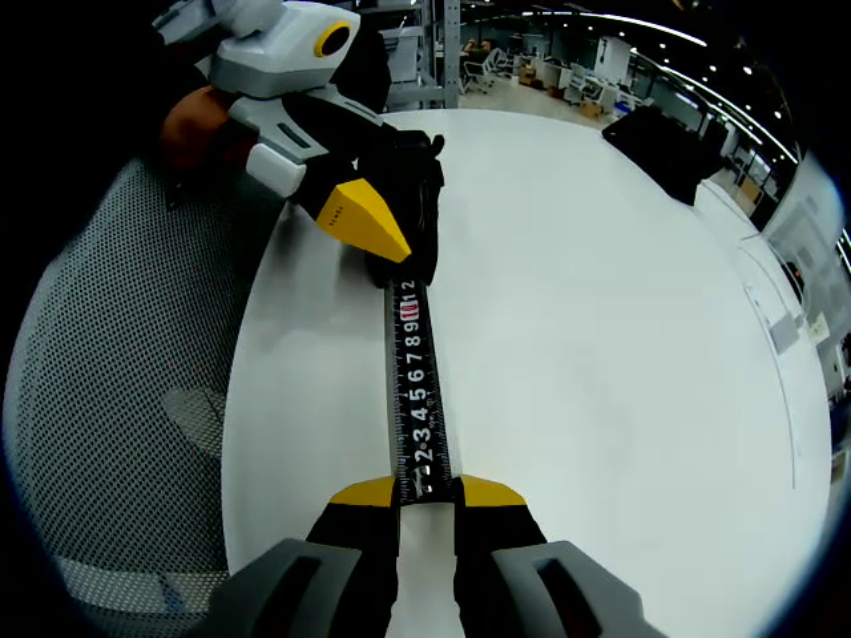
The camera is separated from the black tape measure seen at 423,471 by 11 centimetres.
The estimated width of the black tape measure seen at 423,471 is 2 centimetres.
